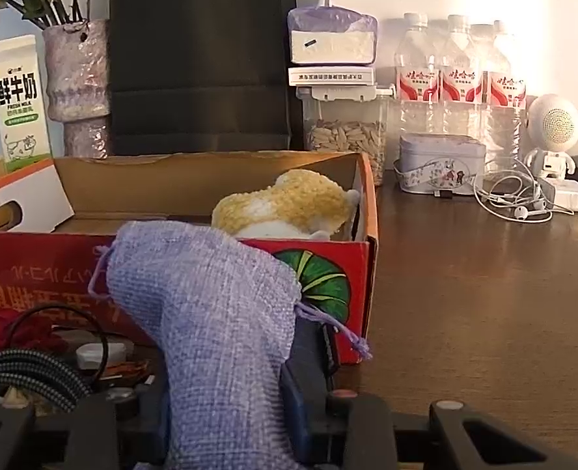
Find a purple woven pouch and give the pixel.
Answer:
(204,310)

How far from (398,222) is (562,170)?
31.9 centimetres

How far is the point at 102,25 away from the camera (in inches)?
24.04

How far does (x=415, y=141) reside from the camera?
22.15 inches

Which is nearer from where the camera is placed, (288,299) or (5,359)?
(288,299)

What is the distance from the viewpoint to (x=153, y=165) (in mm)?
463

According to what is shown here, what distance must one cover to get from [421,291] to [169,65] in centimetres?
45.8

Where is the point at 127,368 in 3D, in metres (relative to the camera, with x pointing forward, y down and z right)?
(0.233, 0.068, -0.082)

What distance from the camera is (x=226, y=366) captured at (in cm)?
11.3

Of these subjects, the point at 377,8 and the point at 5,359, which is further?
the point at 377,8

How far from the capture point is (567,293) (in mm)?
327

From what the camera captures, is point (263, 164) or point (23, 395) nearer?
point (23, 395)

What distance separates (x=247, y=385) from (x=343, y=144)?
1.666 feet

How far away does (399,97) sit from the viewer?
2.034ft

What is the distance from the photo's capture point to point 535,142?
0.61 metres

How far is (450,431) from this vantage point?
0.256 feet

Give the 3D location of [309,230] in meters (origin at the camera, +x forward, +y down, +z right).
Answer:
(0.334, -0.003, 0.014)

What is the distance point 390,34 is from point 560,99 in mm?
255
